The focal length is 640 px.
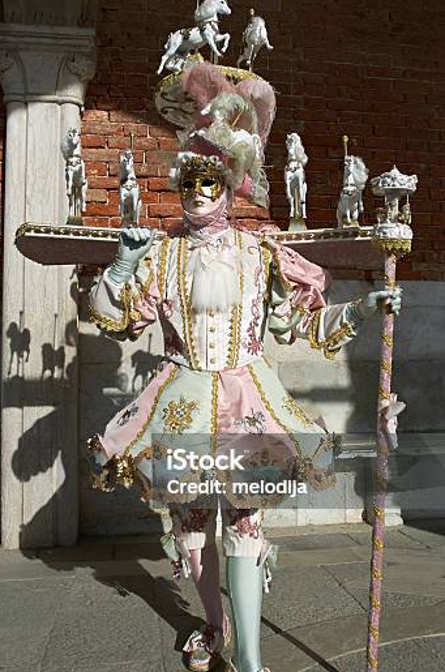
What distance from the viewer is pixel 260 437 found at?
2.44 metres

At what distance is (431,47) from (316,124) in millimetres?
1167

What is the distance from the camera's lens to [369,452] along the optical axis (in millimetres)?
4836

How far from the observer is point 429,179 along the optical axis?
503 centimetres

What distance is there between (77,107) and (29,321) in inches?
60.5

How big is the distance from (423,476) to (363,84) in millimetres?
3098

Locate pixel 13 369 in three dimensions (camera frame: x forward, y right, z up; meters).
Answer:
(4.32, -1.42, -0.23)

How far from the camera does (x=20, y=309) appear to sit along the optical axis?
4.32 m

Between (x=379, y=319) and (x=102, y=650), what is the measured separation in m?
3.13

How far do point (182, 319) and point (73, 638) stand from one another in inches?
63.7

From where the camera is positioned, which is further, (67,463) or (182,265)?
(67,463)

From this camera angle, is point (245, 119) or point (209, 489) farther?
point (245, 119)

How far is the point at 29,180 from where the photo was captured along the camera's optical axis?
4.34 metres

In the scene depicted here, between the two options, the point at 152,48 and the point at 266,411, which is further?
the point at 152,48

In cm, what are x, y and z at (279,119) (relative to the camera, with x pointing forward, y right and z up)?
(485, 44, 165)

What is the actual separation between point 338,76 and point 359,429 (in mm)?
2728

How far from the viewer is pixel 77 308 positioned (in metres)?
4.46

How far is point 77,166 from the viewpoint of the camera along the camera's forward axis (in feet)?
11.1

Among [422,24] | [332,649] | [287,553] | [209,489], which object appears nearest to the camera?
[209,489]

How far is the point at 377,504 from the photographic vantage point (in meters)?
2.43

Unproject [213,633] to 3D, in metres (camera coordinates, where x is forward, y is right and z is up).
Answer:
(2.79, -0.04, -1.31)

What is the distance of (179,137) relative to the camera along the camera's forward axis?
9.90ft

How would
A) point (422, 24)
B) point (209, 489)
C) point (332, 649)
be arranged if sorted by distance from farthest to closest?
point (422, 24) > point (332, 649) > point (209, 489)
